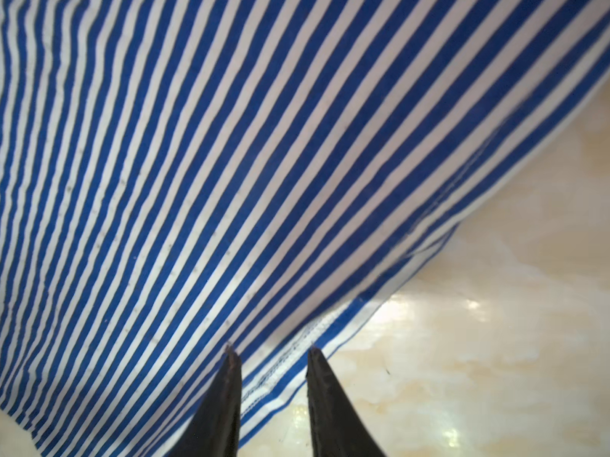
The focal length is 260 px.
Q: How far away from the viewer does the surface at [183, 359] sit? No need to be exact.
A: Depth: 15 cm.
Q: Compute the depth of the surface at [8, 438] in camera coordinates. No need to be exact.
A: Its depth is about 23 cm.
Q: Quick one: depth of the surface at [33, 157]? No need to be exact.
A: The depth is 13 cm.
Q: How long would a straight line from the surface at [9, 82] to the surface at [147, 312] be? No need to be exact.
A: Looks like 14 cm.
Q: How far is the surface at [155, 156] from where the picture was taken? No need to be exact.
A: Looks like 11 cm.
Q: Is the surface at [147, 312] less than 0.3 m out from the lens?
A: Yes.
